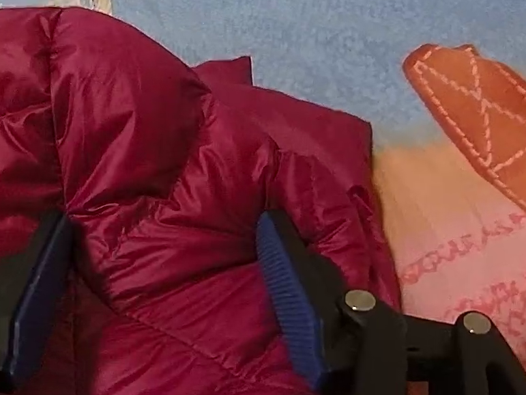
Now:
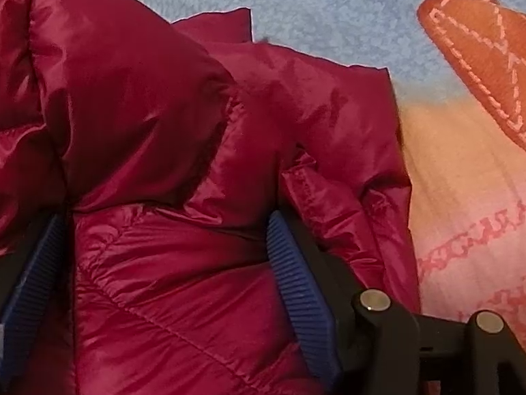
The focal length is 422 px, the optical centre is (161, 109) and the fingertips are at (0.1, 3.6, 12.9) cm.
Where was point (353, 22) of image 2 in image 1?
[347, 74]
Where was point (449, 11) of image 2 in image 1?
[431, 63]
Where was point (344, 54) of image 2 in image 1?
[338, 102]
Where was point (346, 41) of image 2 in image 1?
[340, 91]
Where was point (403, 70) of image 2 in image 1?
[388, 116]
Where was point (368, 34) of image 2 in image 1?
[359, 85]
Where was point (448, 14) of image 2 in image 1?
[430, 65]
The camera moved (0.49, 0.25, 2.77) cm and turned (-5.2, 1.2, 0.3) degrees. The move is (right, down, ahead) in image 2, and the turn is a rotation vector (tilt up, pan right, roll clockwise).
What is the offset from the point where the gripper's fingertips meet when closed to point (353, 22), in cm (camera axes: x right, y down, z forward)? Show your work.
In image 1: (347, 74)
Lens distortion: too large to triangulate
Depth by eye ≈ 16.6 cm
Right of the camera ≈ 8.3 cm
Down from the camera ≈ -3.8 cm
From the fingertips = (right, down, depth) - fingertips = (8.3, -3.8, 16.6) - (0.1, 3.6, 12.9) = (8.2, -7.4, 3.7) cm
Would the fingertips close on that exact spot? no
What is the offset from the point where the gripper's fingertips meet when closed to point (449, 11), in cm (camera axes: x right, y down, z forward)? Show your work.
In image 1: (431, 63)
Lens distortion: too large to triangulate
Depth by eye ≈ 14.0 cm
Right of the camera ≈ 11.8 cm
Down from the camera ≈ -4.0 cm
From the fingertips = (right, down, depth) - fingertips = (11.8, -4.0, 14.0) - (0.1, 3.6, 12.9) = (11.7, -7.6, 1.1) cm
Would the fingertips close on that exact spot? no
